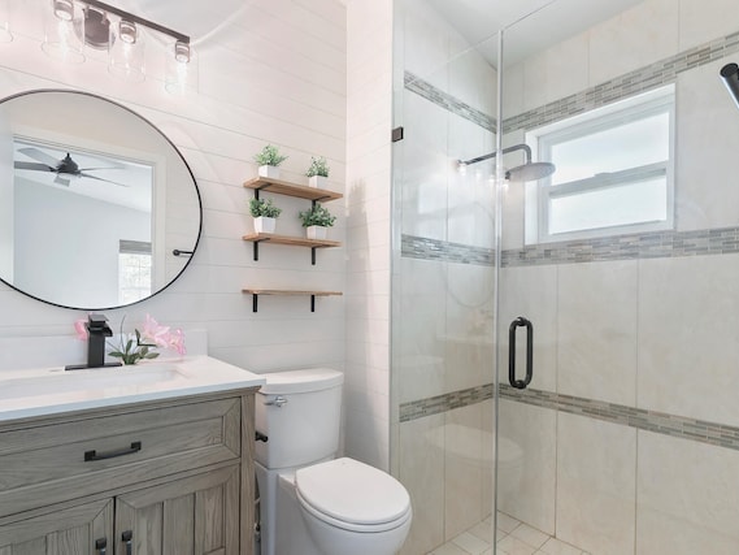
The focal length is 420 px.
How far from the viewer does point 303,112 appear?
83.0 inches

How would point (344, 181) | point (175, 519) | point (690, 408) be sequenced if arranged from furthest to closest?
point (344, 181), point (690, 408), point (175, 519)

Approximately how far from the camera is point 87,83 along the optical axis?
4.91ft

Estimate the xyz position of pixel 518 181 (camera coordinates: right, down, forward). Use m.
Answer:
(0.69, -0.45, 1.98)

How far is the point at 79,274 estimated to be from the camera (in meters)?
1.45

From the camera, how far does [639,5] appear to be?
183 cm

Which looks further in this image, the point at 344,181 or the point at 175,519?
the point at 344,181

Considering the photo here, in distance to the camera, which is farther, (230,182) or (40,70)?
(230,182)

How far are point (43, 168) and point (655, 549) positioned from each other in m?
2.82

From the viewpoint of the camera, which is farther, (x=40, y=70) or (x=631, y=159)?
(x=631, y=159)

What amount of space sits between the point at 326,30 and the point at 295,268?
1282 mm

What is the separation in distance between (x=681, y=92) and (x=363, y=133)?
1368 millimetres

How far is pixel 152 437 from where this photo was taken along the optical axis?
109 centimetres

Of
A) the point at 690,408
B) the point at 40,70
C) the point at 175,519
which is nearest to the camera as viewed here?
the point at 175,519

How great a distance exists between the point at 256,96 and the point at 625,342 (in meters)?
2.04

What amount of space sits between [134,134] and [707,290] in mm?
2354

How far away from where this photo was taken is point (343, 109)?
2267mm

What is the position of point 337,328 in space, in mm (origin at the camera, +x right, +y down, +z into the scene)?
(-174, 267, 2200)

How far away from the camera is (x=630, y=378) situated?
1.94 metres

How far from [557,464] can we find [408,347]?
95 centimetres

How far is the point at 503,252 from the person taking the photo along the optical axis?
2027 millimetres

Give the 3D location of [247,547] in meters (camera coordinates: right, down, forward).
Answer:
(-0.37, 0.82, 1.26)

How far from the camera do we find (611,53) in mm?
1903
